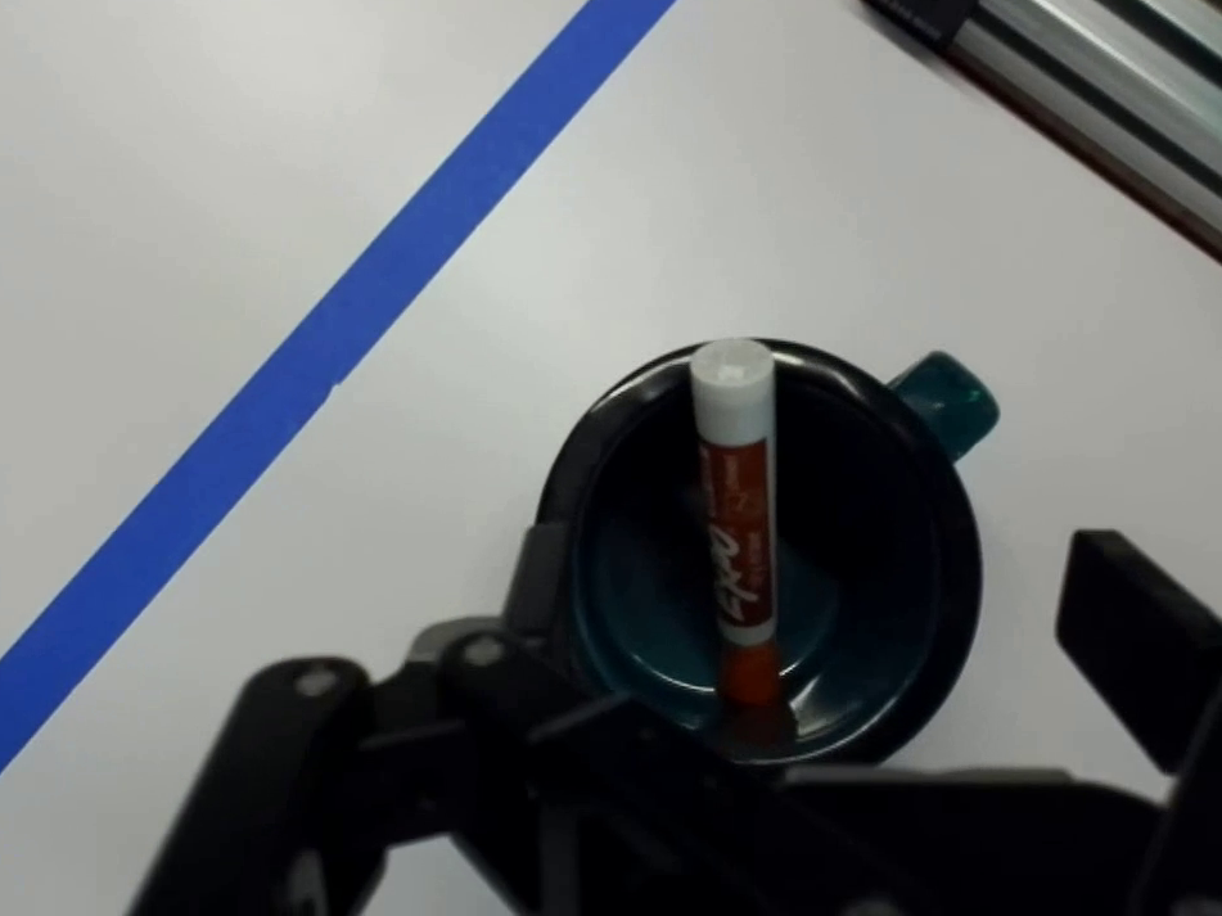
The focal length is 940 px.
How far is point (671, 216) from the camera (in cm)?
32.1
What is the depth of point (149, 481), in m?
0.30
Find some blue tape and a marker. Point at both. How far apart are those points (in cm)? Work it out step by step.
Blue tape: pixel (159, 535), depth ≈ 29.8 cm
Marker: pixel (730, 368), depth ≈ 20.5 cm
Gap across the image ≈ 17.7 cm
Depth gap = 29.8 − 20.5 = 9.3 cm
Total distance = √(gap across the image² + depth gap²) = √(17.7² + 9.3²) = 20.0 cm
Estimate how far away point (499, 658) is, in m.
0.12
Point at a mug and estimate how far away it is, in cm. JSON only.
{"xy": [851, 547], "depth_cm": 27.3}
